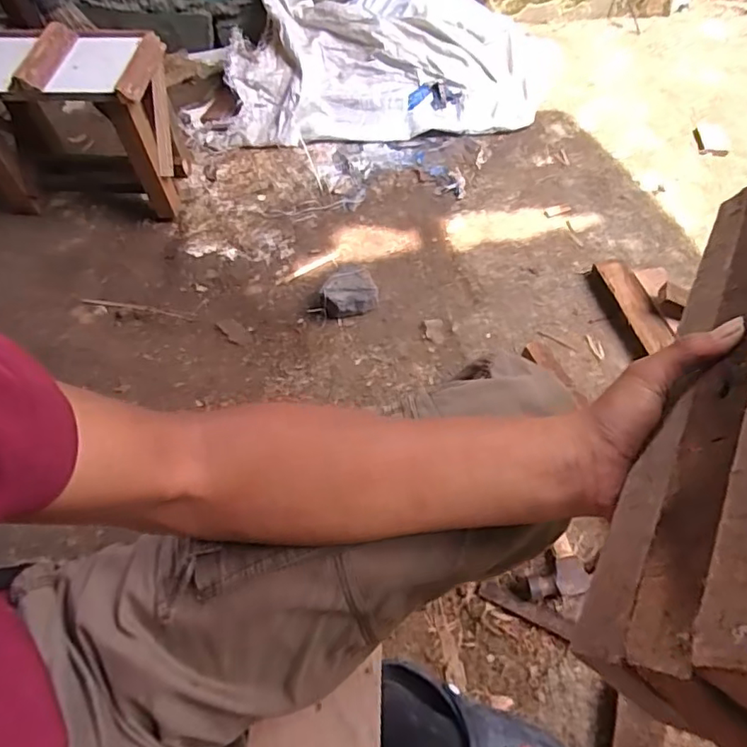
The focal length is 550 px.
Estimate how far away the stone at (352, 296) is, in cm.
104.0
